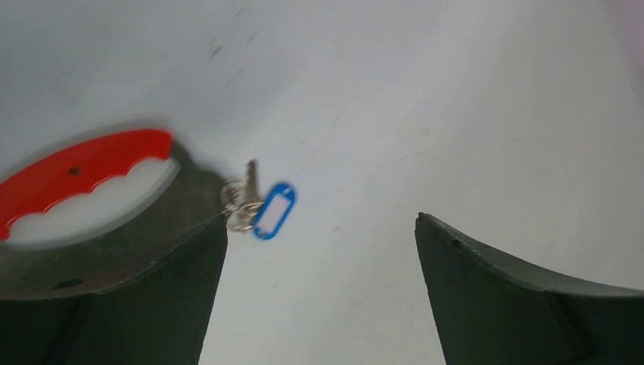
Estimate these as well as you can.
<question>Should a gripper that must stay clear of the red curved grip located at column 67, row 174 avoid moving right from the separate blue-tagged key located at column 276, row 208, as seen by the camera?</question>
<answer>no</answer>
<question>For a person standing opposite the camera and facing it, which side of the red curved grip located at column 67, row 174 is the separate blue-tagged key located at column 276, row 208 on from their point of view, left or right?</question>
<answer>left</answer>
